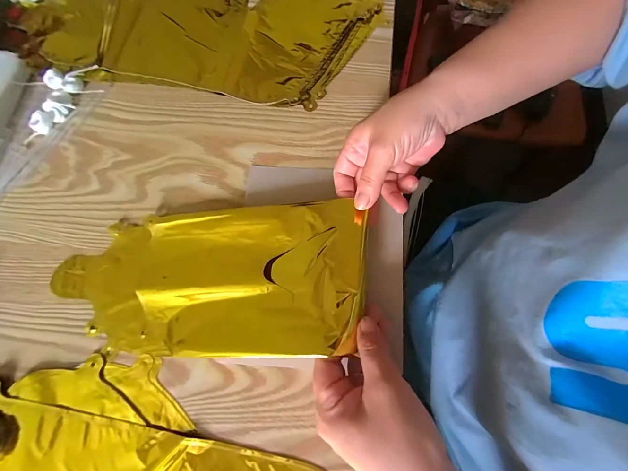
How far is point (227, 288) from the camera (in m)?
0.272
